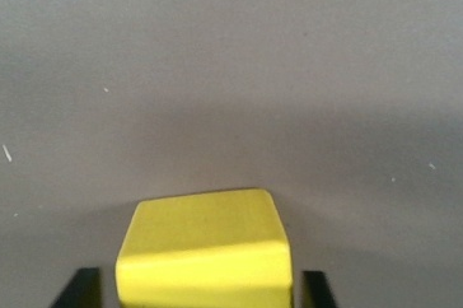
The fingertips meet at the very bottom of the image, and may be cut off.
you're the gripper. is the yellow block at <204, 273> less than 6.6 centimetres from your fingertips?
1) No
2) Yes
2)
